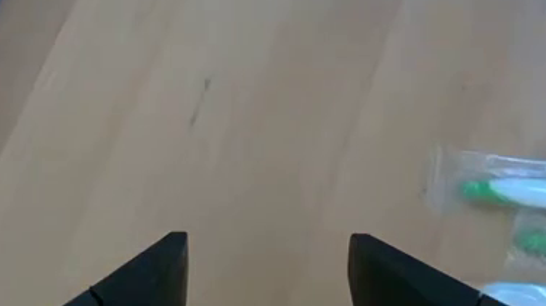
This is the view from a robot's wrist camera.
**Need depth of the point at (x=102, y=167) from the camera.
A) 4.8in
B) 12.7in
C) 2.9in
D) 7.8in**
D)

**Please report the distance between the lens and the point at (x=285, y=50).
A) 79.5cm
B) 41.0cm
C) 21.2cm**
C)

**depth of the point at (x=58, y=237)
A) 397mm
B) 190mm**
B)

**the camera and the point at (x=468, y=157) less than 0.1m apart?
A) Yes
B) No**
B)

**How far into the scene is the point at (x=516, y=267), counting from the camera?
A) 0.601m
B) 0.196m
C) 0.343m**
B)

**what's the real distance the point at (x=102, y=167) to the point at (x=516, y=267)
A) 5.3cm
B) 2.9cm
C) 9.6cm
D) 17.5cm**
D)

